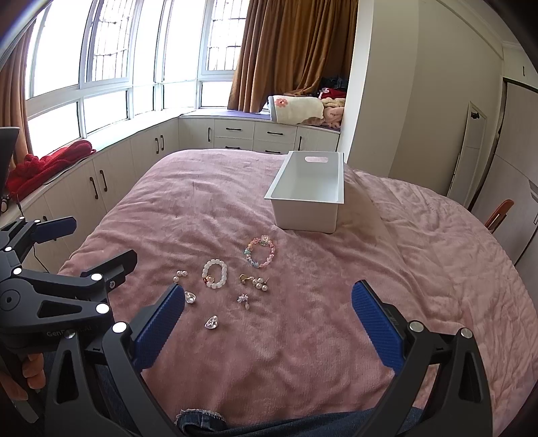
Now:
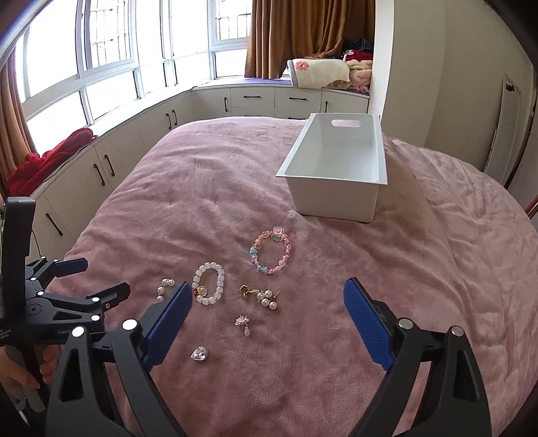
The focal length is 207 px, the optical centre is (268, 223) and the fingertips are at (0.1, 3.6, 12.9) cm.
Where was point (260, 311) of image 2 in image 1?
[255, 292]
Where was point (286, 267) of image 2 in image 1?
[272, 263]
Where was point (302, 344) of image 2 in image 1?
[288, 312]
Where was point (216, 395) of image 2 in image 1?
[226, 354]
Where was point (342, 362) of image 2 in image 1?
[319, 323]
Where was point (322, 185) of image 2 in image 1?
[297, 205]
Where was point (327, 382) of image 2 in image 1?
[310, 337]
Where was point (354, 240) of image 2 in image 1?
[321, 245]
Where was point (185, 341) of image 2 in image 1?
[198, 315]
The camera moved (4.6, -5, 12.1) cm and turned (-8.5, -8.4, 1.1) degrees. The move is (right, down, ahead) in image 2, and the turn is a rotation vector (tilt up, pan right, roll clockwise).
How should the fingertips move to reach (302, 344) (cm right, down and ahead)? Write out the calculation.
Match in image 1: (288, 312)
Lens distortion: too large to triangulate
Depth ≈ 23.1 cm
Right of the camera ≈ 4.4 cm
Down from the camera ≈ 15.4 cm
Offset = (right, down, depth) − fingertips = (4.4, 15.4, 23.1) − (0.1, 3.6, 12.9) = (4.3, 11.8, 10.2) cm
Would closing now pinch that exact spot? no
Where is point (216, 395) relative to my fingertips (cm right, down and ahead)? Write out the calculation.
Match in image 1: (226, 354)
Lens distortion: too large to triangulate
Depth ≈ 18.4 cm
Right of the camera ≈ -6.5 cm
Down from the camera ≈ 21.2 cm
Offset = (right, down, depth) − fingertips = (-6.5, 21.2, 18.4) − (0.1, 3.6, 12.9) = (-6.6, 17.6, 5.5) cm
Would closing now pinch that exact spot? no
